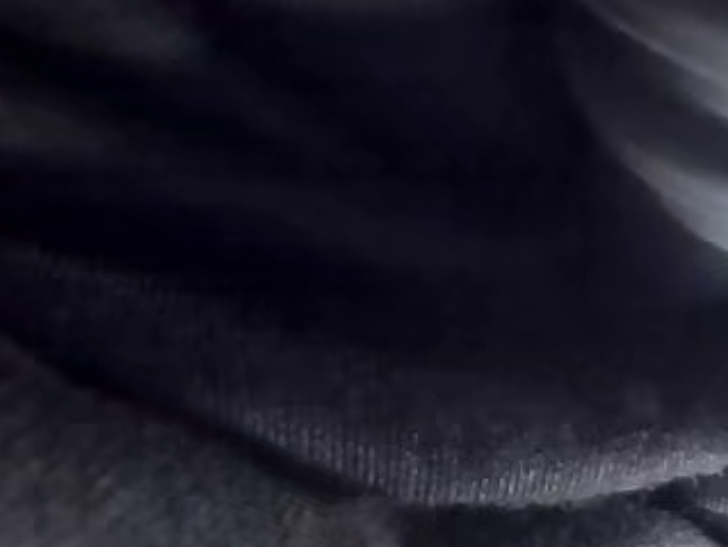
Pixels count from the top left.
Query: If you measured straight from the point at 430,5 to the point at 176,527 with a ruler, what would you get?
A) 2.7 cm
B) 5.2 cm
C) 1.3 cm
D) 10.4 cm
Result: B
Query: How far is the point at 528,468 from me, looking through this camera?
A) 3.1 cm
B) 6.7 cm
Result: B
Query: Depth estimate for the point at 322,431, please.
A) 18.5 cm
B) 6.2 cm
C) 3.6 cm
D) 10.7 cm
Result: B
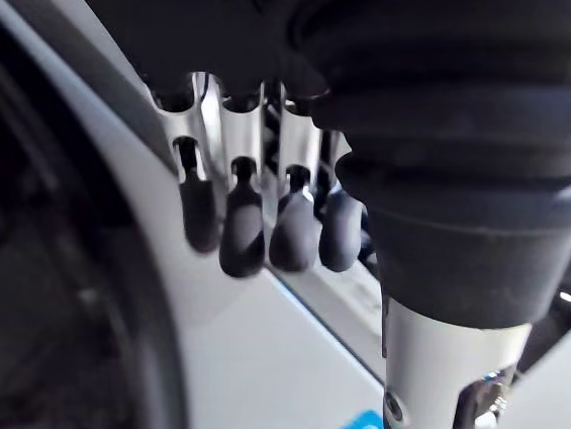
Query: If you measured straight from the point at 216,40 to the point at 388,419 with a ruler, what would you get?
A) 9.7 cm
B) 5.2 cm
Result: A
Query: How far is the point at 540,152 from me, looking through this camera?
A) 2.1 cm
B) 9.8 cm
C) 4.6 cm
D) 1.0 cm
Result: C
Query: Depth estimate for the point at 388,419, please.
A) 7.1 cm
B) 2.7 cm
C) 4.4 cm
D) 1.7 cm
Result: A
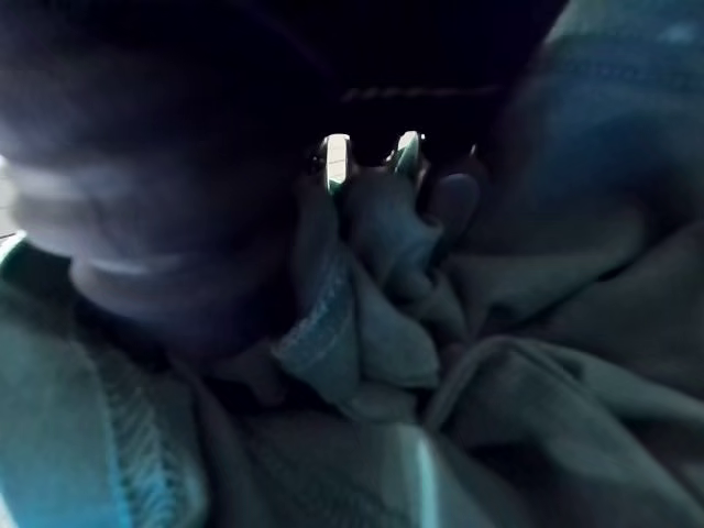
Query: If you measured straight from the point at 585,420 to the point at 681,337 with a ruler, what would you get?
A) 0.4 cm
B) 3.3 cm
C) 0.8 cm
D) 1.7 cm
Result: B
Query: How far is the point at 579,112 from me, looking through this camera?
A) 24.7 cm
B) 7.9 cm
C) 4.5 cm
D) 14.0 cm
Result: B
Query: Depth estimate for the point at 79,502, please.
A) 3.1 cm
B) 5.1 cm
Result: B
